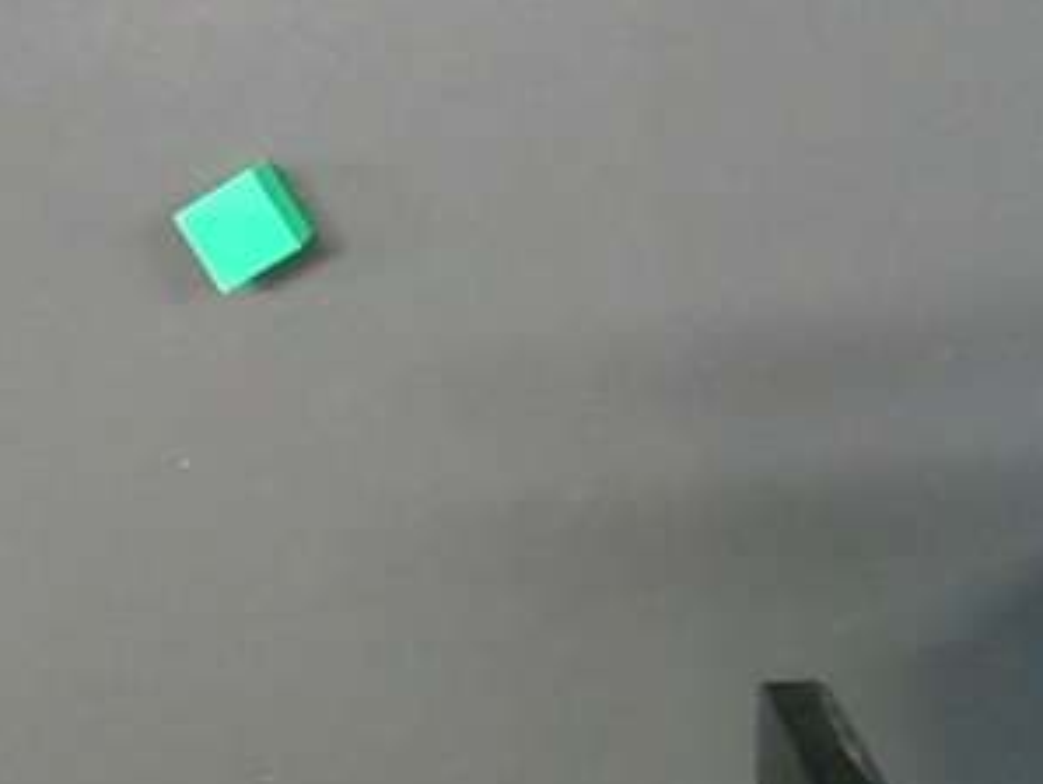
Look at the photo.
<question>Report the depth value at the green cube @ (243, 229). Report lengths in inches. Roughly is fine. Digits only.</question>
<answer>20</answer>
